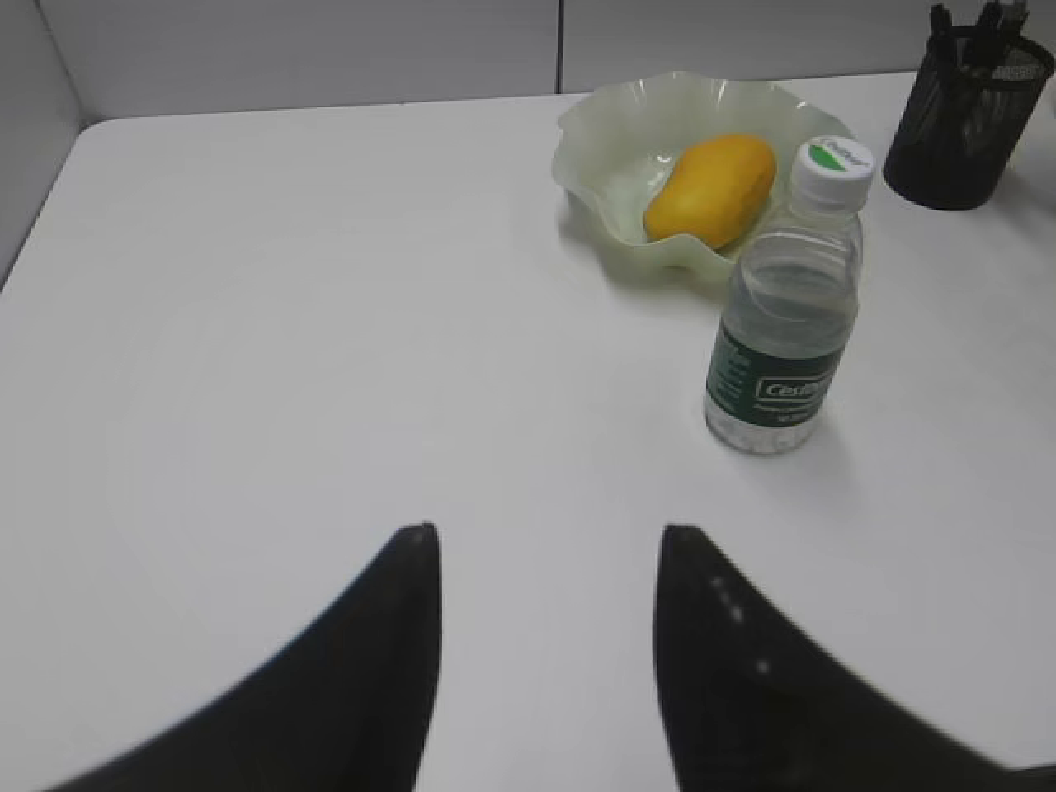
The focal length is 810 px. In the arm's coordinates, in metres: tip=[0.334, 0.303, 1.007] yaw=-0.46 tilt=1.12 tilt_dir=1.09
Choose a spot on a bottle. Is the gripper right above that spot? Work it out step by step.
Bottle: pixel (784, 322)
Spot straight below the gripper: below the image
Gap right in the image ≈ 0.117 m
Gap up in the image ≈ 0.205 m
Image right, in the arm's axes = (cos(yaw), sin(yaw)) = (cos(-0.46), sin(-0.46)) = (0.896, -0.444)
Image up, in the arm's axes = (-sin(yaw), cos(yaw)) = (0.444, 0.896)
Move = gap right × image right + gap up × image up = 0.117 × (0.896, -0.444) + 0.205 × (0.444, 0.896) = (0.196, 0.132) m
Target = tip + move = (0.334, 0.303) + (0.196, 0.132) = (0.530, 0.435) m
Distance to move = √(0.196² + 0.132²) = 0.236 m
Lined up (within 0.02 m)? 0.236 ≥ 0.02, so no
